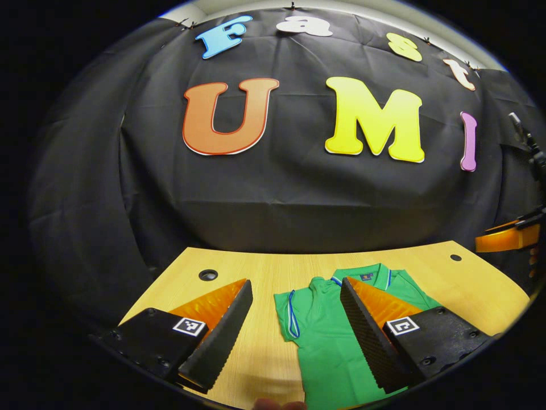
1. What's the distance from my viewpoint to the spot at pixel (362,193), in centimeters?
About 46.1 centimeters
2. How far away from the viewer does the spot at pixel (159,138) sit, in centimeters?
About 45.6 centimeters
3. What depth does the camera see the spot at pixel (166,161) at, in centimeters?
About 47.7 centimeters
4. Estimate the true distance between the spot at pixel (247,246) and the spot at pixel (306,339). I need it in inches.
About 14.2 inches
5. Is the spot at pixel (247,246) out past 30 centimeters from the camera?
Yes
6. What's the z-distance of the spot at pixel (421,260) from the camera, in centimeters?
About 37.8 centimeters
